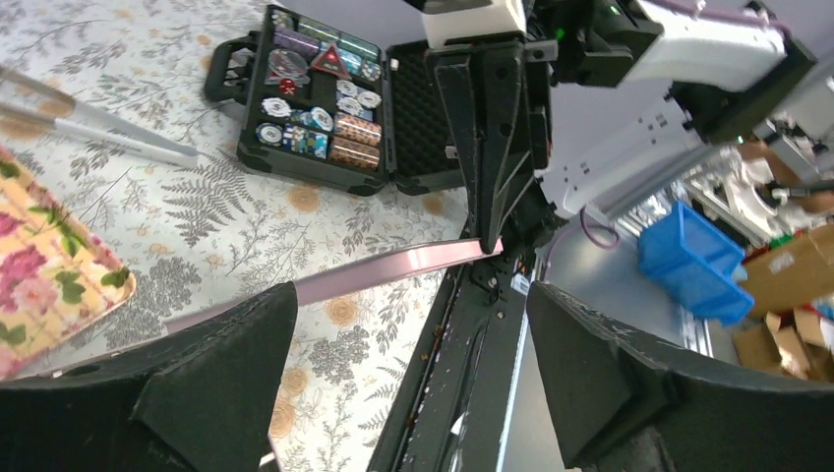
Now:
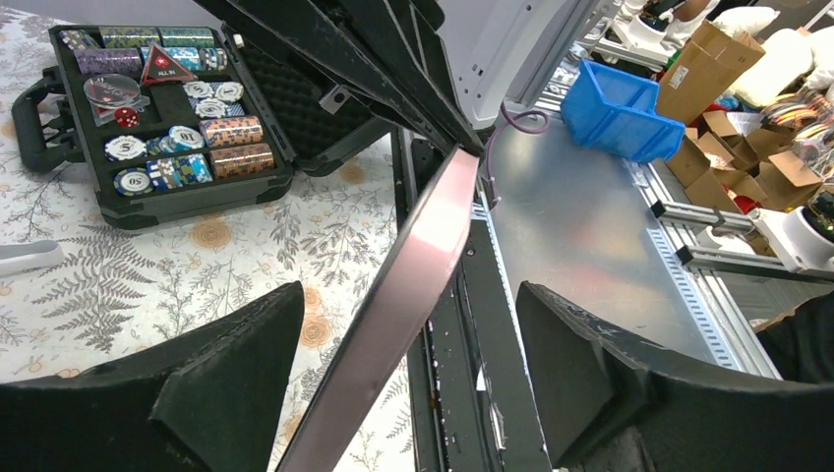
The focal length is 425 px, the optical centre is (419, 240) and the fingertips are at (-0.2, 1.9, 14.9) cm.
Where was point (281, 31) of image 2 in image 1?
[430, 71]
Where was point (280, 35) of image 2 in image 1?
[428, 74]
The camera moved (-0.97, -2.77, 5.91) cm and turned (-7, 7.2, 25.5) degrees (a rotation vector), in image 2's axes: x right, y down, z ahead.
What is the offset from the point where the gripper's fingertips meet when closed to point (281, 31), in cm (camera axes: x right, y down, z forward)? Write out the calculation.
In image 1: (430, 71)
Lens distortion: small
With the camera's turn undone = (430, 71) rotated by (7, -7.2, -25.5) degrees = (286, 31)
Shift in x = 286 - 281 = 5 px, too small to triangulate
Estimated depth ~ 16.1 cm
Right of the camera = (x - centre x) * depth / focal length = (281 - 419) * 16.1 / 425 = -5.2 cm
Down from the camera = (y - centre y) * depth / focal length = (31 - 240) * 16.1 / 425 = -7.9 cm
From the fingertips = (right, down, depth) - fingertips = (-5.2, -7.9, 16.1) - (-0.2, 1.9, 14.9) = (-5.0, -9.8, 1.2) cm
If I closed now, would that point be between the fingertips? no
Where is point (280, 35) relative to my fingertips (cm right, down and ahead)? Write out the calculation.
In image 1: (428, 74)
Lens distortion: small
With the camera's turn undone = (428, 74) rotated by (7, -7.2, -25.5) degrees = (285, 35)
Shift in x = 285 - 280 = 5 px, too small to triangulate
Estimated depth ~ 16.2 cm
Right of the camera = (x - centre x) * depth / focal length = (280 - 419) * 16.2 / 425 = -5.3 cm
Down from the camera = (y - centre y) * depth / focal length = (35 - 240) * 16.2 / 425 = -7.8 cm
From the fingertips = (right, down, depth) - fingertips = (-5.3, -7.8, 16.2) - (-0.2, 1.9, 14.9) = (-5.1, -9.7, 1.3) cm
If I closed now, would that point be between the fingertips? no
